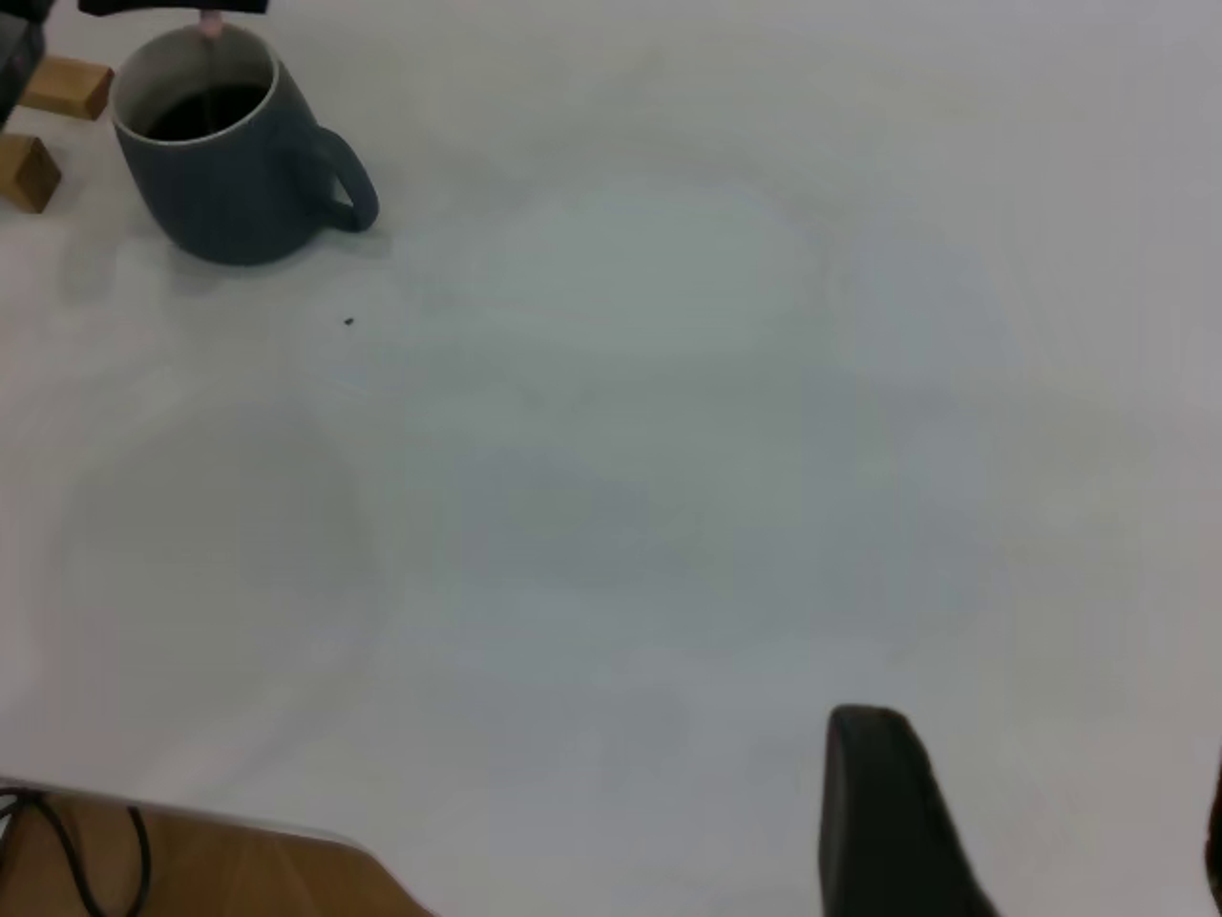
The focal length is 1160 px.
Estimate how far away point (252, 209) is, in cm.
58.3
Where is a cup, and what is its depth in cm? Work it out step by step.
Location: (231, 161)
Endpoints: (141, 193), (310, 109)
Size in the image = sqrt((310 - 141)^2 + (193 - 109)^2) = 189 px
Real size ≈ 9.6 cm
Depth = focal length * real size / size in the image = 1160 * 9.6 / 189 = 58.9 cm
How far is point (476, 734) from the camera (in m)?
0.484
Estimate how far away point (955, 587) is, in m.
0.508
